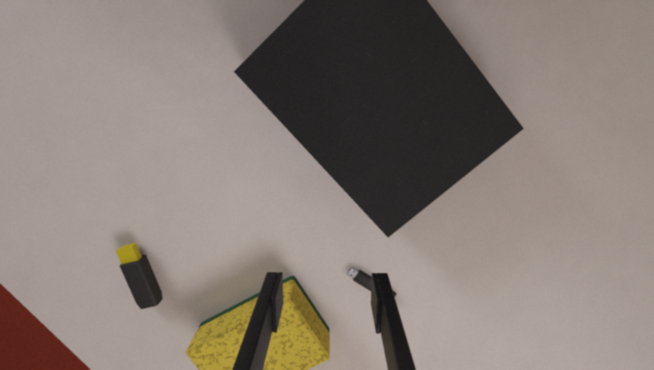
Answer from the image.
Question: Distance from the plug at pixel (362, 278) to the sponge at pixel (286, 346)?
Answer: 7.8 centimeters

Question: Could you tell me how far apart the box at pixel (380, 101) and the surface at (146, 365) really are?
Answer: 30.9 centimeters

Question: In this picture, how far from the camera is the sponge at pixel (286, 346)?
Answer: 27.6 centimeters

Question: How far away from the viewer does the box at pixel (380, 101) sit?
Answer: 21.7 centimeters

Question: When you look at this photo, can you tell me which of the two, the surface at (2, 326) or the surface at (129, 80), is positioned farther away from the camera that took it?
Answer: The surface at (2, 326)

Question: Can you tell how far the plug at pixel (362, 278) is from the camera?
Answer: 29.6 centimeters

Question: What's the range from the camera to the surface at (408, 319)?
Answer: 31.2 centimeters

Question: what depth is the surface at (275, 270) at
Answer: 30.0 centimeters

